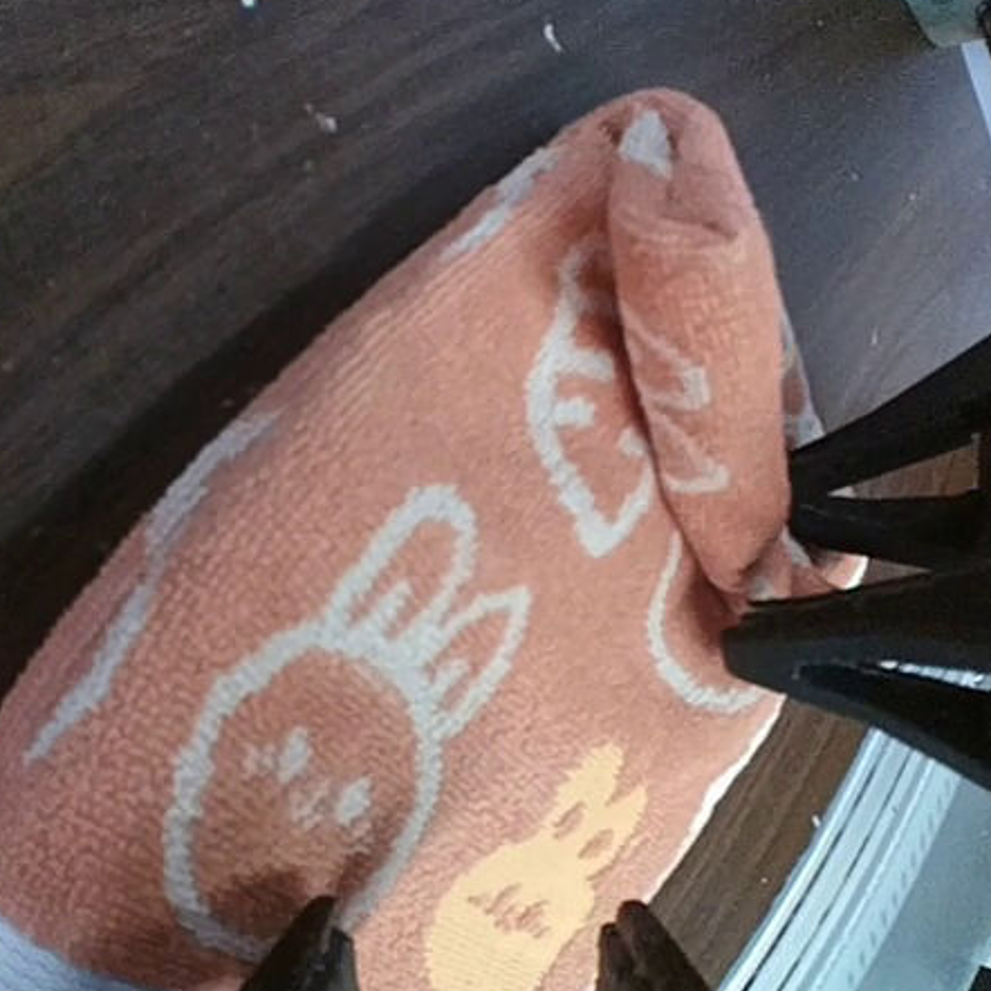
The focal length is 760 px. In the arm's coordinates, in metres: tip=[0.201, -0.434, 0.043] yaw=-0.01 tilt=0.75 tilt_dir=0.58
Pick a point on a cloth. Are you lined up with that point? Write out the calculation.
Cloth: at (393, 667)
Spot straight below the gripper: (405, 886)
Offset right in the image ≈ -0.003 m
Offset up in the image ≈ 0.036 m
Image right, in the arm's axes = (cos(yaw), sin(yaw)) = (cos(-0.01), sin(-0.01)) = (1.000, -0.010)
Image up, in the arm's axes = (-sin(yaw), cos(yaw)) = (0.010, 1.000)
Move = offset right × image right + offset up × image up = -0.003 × (1.000, -0.010) + 0.036 × (0.010, 1.000) = (-0.003, 0.036) m
Goal = tip + move = (0.201, -0.434) + (-0.003, 0.036) = (0.198, -0.398) m
Distance to move = √((-0.003)² + 0.036²) = 0.036 m
Lined up (within 0.02 m)? 0.036 ≥ 0.02, so no
